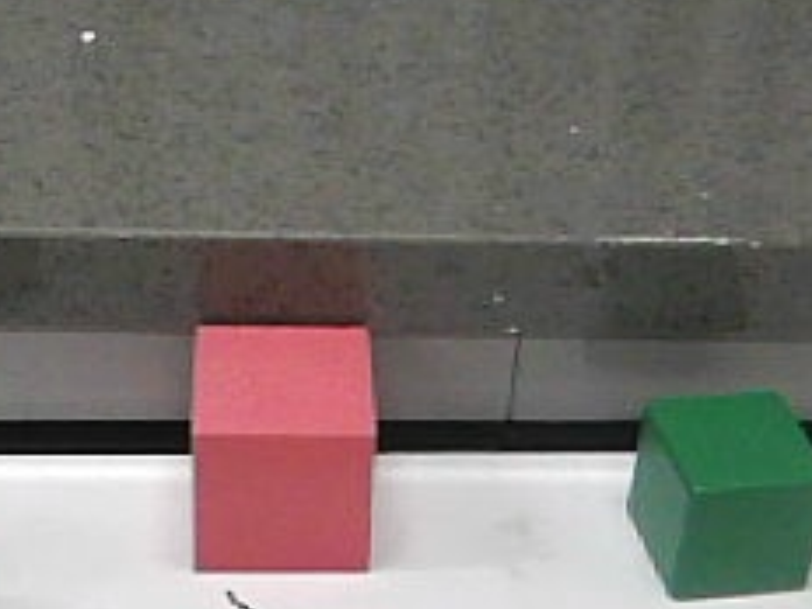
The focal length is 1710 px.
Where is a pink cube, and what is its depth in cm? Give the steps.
Location: (285, 393)
Edges: (283, 327), (283, 568)
Span in pixels = 568 − 327 = 241 px
True span ≈ 8.2 cm
Depth = focal length × true span ÷ span in pixels = 1710 × 8.2 ÷ 241 = 58.2 cm
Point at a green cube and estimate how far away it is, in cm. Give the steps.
Location: (729, 481)
Edges: (722, 398), (735, 593)
Span in pixels = √((735 − 722)² + (593 − 398)²) = 195 px
True span ≈ 6.5 cm
Depth = focal length × true span ÷ span in pixels = 1710 × 6.5 ÷ 195 = 57.0 cm
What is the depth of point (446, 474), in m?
0.626
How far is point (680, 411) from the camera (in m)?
0.581
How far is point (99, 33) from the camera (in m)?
0.701
